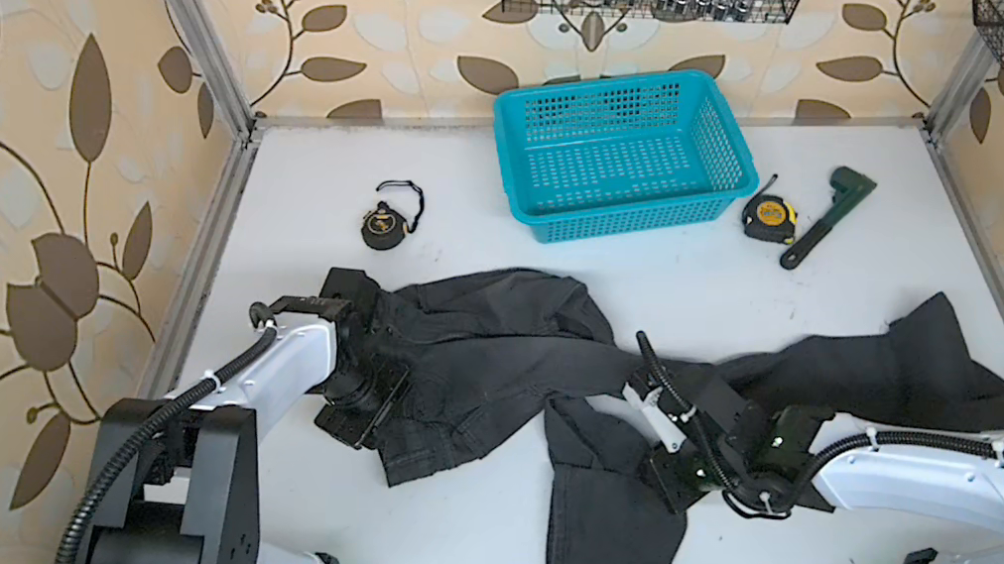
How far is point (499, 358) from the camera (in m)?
0.862
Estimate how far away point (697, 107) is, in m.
1.174
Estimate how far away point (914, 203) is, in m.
1.127
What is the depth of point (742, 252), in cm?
108.3
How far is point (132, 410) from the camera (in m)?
0.469
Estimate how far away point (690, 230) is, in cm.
109.0
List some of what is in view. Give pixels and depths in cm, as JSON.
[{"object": "teal plastic basket", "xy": [624, 155], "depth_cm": 119.2}, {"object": "yellow black tape measure", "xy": [769, 217], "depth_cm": 106.9}, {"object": "dark green pipe wrench", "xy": [850, 187], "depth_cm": 112.5}]
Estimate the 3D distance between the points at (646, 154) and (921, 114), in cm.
49.6
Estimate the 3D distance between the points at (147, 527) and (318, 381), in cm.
19.9
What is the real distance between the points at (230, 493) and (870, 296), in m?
0.866
